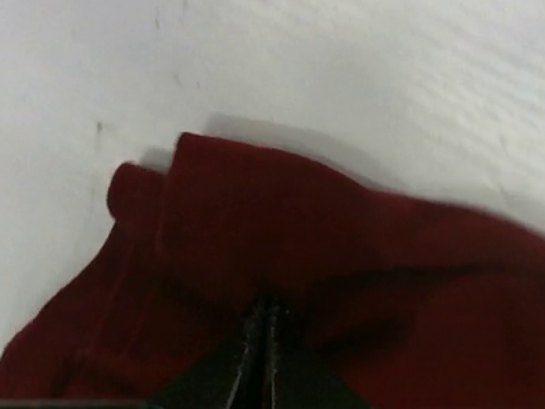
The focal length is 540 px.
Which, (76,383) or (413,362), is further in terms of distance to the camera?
(76,383)

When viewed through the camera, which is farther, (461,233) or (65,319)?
(65,319)

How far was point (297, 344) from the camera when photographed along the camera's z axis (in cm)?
11.0

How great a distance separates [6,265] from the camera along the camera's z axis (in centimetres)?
17.0

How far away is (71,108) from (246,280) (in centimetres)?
6.8

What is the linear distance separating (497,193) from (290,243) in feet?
0.182

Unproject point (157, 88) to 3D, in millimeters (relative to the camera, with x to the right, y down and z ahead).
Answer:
(-31, -31, 148)

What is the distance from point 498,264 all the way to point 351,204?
0.135 ft

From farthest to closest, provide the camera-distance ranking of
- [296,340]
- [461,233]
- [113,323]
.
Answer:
[113,323], [461,233], [296,340]

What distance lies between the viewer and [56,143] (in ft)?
0.516

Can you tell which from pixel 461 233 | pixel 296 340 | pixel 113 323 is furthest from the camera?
pixel 113 323

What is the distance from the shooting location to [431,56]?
0.135m

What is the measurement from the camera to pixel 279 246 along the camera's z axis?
0.465 feet

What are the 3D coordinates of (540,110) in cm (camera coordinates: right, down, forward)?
(6.6, -2.3, 13.3)

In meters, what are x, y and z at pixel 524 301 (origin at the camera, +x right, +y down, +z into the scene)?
(0.066, 0.025, 0.136)

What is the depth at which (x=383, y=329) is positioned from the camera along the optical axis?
142 mm

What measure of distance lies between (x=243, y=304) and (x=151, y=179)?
0.139 feet

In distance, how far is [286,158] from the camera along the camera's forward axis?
139 mm

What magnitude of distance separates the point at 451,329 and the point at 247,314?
2.13 inches

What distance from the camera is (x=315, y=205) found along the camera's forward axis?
138 millimetres

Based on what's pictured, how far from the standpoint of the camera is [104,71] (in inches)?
5.90

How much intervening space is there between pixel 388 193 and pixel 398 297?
27mm

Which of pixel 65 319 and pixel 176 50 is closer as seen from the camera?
pixel 176 50
